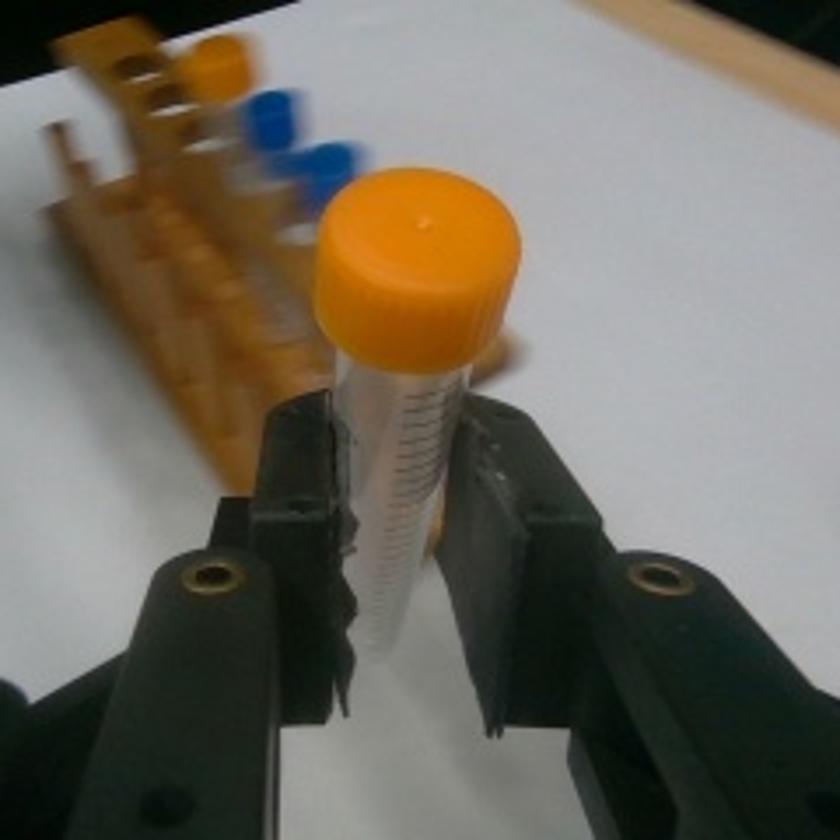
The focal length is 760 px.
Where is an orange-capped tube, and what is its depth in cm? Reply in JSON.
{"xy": [418, 232], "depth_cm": 6.9}
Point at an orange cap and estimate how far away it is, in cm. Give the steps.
Position in the image: (218, 71)
Endpoints: (180, 70), (253, 70)
Apparent span = 253 − 180 = 73 px
Real span ≈ 2.1 cm
Depth = focal length × real span ÷ apparent span = 760 × 2.1 ÷ 73 = 21.9 cm
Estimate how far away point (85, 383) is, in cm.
30.6
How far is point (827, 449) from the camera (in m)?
0.270
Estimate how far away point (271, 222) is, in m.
0.226
